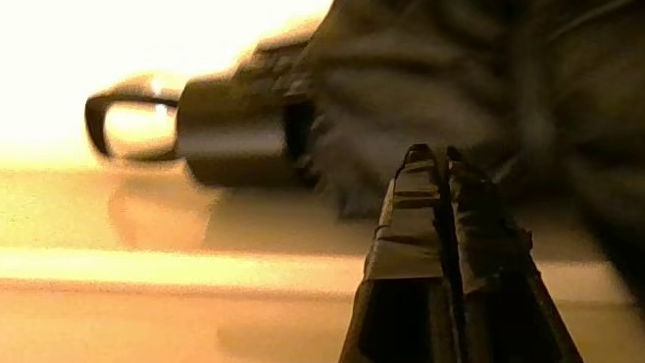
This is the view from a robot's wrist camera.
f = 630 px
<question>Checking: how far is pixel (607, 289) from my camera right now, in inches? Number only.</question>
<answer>6.6</answer>
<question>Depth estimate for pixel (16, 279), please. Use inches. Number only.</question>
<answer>8.4</answer>
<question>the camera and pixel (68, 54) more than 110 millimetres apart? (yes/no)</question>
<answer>yes</answer>
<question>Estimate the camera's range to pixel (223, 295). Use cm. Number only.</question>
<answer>19.1</answer>
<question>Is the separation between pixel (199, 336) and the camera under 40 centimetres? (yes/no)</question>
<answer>yes</answer>
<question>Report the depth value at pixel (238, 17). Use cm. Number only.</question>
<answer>22.7</answer>
